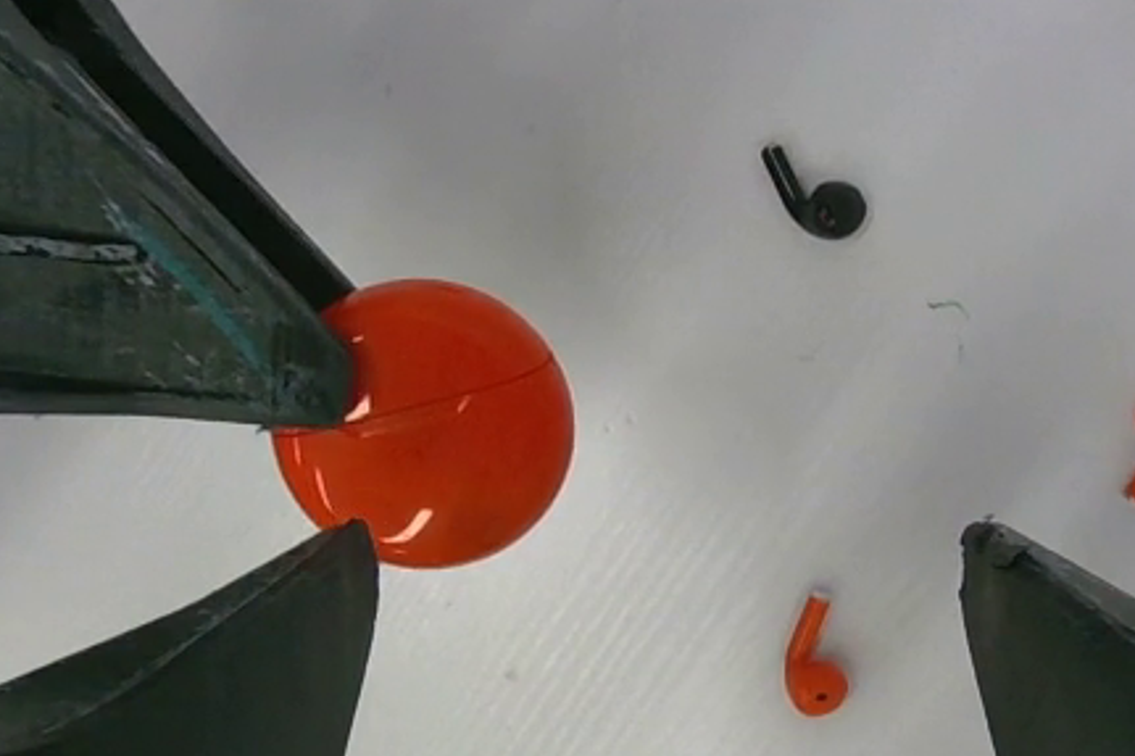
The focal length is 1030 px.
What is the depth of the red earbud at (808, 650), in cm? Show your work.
True span ≈ 2.7 cm
Opposite edges: (800, 615), (825, 715)
Span in pixels = √((825 - 800)² + (715 - 615)²) = 103 px
Depth = focal length · true span / span in pixels = 1030 · 2.7 / 103 = 27.0 cm
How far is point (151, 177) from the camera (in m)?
0.141
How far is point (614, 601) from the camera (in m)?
0.290
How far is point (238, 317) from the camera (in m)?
0.147
